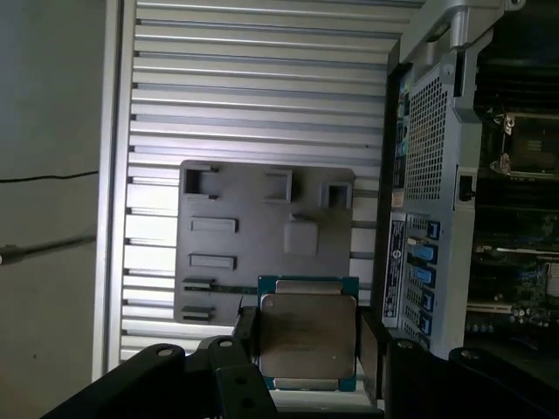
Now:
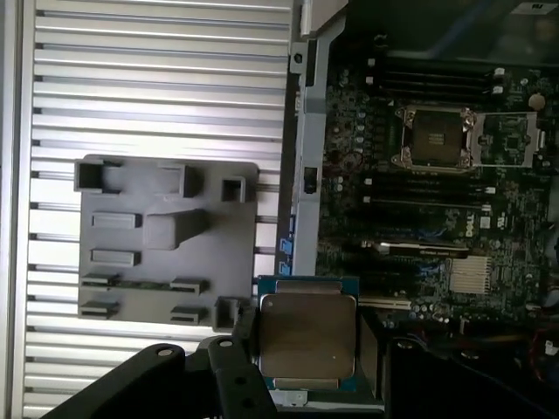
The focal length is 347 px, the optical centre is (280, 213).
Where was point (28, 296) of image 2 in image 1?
[123, 300]
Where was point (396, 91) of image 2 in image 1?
[494, 98]
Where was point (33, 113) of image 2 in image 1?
[130, 119]
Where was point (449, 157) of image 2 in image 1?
[547, 163]
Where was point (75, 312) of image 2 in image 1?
[171, 316]
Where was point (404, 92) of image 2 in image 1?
[503, 100]
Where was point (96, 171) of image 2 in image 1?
[193, 177]
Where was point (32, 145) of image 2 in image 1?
[129, 151]
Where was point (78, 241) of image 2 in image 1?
[173, 246]
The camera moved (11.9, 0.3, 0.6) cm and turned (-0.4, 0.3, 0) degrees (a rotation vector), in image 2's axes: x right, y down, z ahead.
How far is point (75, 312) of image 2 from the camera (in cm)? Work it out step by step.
Same point in image 1: (171, 316)
Lens distortion: small
Corrected for the turn = (171, 316) rotated by (0.4, -0.3, 0) degrees = (169, 314)
Parallax in x = 169 - 75 = 94 px
Pixels from centre = 169 - 280 = -111 px
Depth = (focal length * move right - pixels from centre * move ahead) / parallax = (347 * 11.9 - (-111) * 0.6) / 94 = (4129.3 - (-66.6)) / 94 = 4195.9 / 94 = 44.6 cm
